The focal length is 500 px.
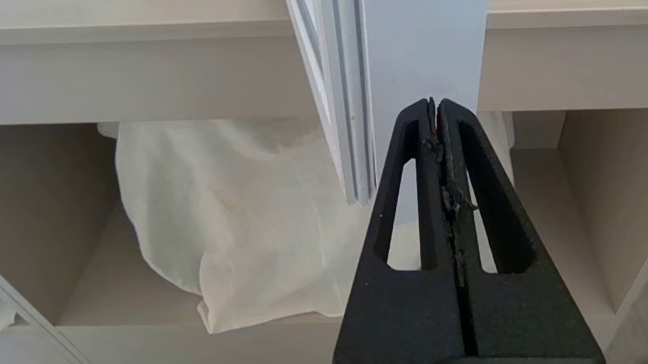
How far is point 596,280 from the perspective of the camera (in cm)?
72.5

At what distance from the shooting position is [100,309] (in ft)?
2.678

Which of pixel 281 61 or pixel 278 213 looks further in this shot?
pixel 278 213

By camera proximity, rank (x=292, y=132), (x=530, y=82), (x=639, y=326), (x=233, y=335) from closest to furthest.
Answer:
(x=530, y=82) < (x=292, y=132) < (x=233, y=335) < (x=639, y=326)

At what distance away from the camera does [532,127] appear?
894mm

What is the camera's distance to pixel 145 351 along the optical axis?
846 mm

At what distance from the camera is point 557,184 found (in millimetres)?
849

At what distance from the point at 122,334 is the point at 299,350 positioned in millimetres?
263

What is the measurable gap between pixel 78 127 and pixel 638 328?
1.161m

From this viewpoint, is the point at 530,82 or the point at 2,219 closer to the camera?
the point at 530,82

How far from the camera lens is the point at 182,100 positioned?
1.476ft

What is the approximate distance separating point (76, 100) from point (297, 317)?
0.439 meters

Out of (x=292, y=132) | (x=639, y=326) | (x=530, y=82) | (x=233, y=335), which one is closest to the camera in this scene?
(x=530, y=82)

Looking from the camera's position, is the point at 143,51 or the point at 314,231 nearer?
the point at 143,51

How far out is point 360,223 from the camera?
2.130 ft

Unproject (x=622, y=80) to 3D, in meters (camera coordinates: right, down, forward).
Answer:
(0.249, -0.085, 0.388)

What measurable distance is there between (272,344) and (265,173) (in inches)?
11.89

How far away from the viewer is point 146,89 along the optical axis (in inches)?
17.41

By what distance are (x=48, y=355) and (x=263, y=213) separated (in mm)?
460

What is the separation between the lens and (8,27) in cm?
40.3

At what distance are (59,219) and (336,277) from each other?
42.6cm

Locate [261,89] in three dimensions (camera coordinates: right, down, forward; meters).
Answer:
(-0.052, -0.079, 0.431)

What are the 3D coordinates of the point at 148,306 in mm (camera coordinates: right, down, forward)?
(-259, 184, 808)
